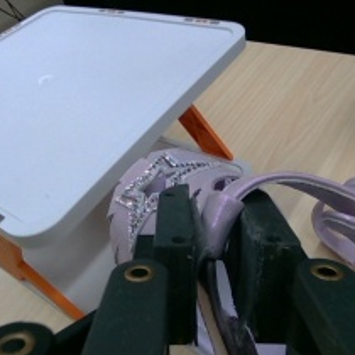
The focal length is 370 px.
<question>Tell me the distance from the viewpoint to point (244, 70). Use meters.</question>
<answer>The estimated depth of point (244, 70) from the camera is 0.582 meters.</answer>
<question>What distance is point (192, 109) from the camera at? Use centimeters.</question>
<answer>The distance from the camera to point (192, 109) is 39.9 centimeters.</answer>
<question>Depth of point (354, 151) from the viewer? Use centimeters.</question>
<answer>The estimated depth of point (354, 151) from the camera is 42.2 centimeters.</answer>
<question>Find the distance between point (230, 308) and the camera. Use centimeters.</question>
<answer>The camera is separated from point (230, 308) by 8.4 centimeters.</answer>
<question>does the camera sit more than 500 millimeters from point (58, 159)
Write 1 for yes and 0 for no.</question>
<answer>0</answer>
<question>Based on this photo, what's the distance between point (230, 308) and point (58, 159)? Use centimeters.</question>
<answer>The segment joining point (230, 308) and point (58, 159) has a length of 17.5 centimeters.</answer>
